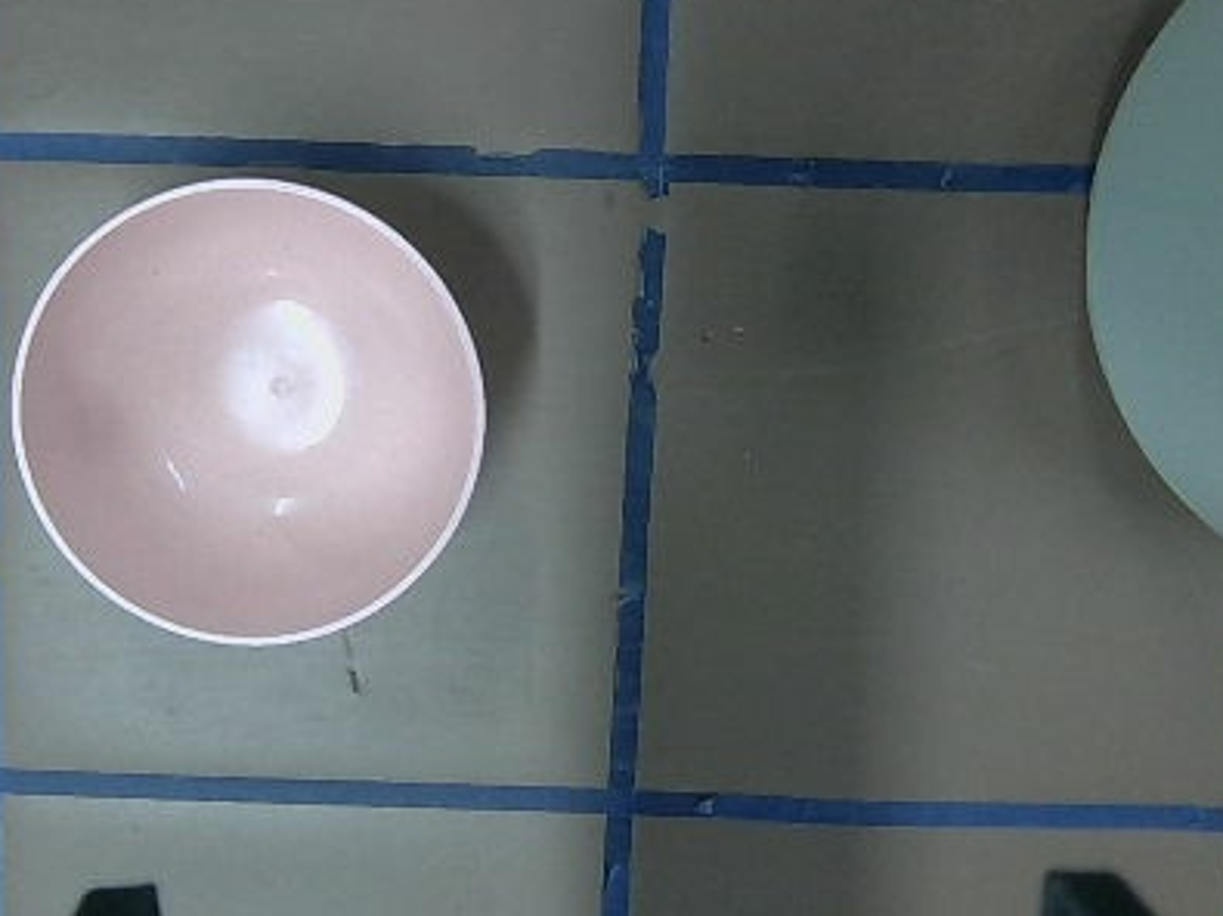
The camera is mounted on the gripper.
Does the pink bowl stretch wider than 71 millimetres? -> yep
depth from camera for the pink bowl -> approx. 507 millimetres
